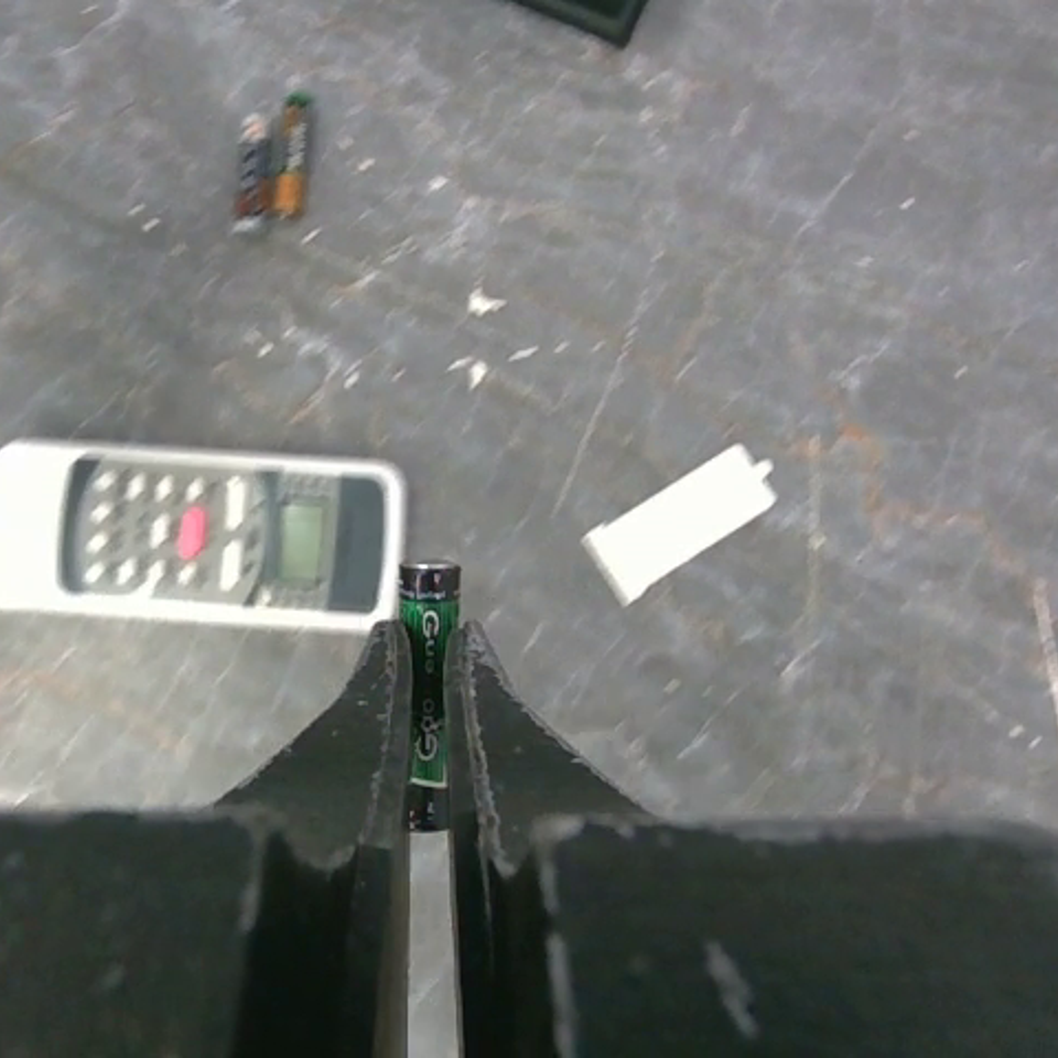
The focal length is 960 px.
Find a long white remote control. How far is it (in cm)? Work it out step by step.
Location: (157, 534)
Edges: (184, 620), (195, 450)
Size in pixels = √((195 - 184)² + (620 - 450)²) = 170 px
Real size ≈ 5.3 cm
Depth = focal length · real size / size in pixels = 960 · 5.3 / 170 = 29.9 cm
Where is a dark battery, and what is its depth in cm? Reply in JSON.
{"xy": [430, 618], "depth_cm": 13.9}
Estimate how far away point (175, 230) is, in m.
0.329
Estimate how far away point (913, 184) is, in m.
0.335
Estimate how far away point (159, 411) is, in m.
0.321
